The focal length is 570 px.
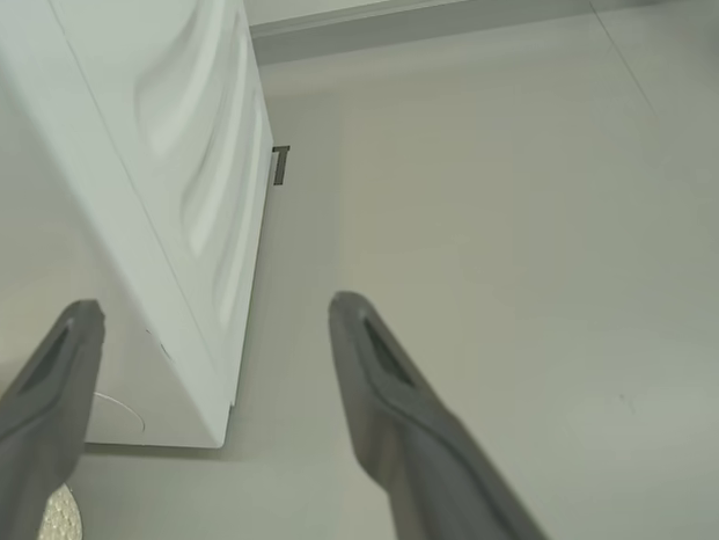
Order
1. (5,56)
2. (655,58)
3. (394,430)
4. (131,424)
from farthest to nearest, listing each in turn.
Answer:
(655,58), (131,424), (5,56), (394,430)

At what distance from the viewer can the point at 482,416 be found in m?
0.51

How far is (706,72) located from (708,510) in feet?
1.73

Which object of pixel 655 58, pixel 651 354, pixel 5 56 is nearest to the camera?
pixel 5 56

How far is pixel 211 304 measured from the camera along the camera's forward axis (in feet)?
1.46

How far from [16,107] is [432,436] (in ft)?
0.73

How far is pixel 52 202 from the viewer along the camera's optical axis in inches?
10.09

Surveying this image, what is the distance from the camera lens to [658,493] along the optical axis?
469mm

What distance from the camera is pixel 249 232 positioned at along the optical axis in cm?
57.9

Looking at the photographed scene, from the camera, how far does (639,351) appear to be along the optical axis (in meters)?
0.54

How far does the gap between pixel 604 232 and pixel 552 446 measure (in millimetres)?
234

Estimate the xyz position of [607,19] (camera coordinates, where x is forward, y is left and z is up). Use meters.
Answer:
(0.849, -0.331, 0.344)

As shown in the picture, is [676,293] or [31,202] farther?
[676,293]

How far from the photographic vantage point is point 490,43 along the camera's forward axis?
0.84m

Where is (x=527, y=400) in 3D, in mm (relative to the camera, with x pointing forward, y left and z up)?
(518, -132, -105)

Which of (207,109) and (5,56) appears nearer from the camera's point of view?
(5,56)

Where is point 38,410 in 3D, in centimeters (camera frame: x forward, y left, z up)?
(7.6, 4.6, -2.1)

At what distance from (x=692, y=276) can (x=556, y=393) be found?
0.580ft

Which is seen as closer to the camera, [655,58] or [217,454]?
[217,454]

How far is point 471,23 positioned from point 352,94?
0.22 metres

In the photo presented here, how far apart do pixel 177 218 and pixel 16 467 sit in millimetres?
325

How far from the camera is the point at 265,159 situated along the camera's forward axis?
680mm

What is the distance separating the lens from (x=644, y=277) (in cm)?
58.7
